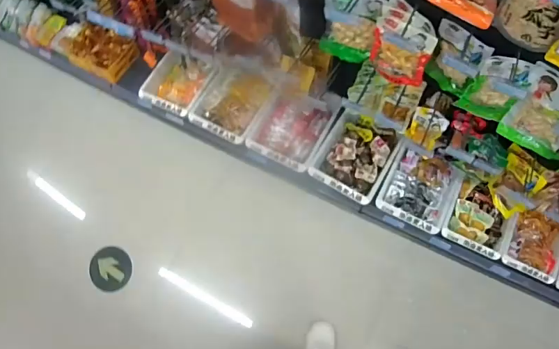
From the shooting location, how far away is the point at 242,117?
1611 mm

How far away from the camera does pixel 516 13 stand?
0.77 meters

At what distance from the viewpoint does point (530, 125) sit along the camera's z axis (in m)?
1.02

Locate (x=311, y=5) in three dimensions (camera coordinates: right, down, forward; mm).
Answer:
(78, -417, 999)

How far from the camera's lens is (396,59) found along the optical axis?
1019mm

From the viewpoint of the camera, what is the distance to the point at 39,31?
177.8cm

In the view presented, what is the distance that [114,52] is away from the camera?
1651 mm

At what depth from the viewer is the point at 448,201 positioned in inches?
56.82

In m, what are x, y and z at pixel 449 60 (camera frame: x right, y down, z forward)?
(0.367, -0.246, 0.850)

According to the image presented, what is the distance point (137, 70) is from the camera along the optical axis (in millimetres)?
1713

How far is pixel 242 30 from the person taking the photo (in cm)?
127.1
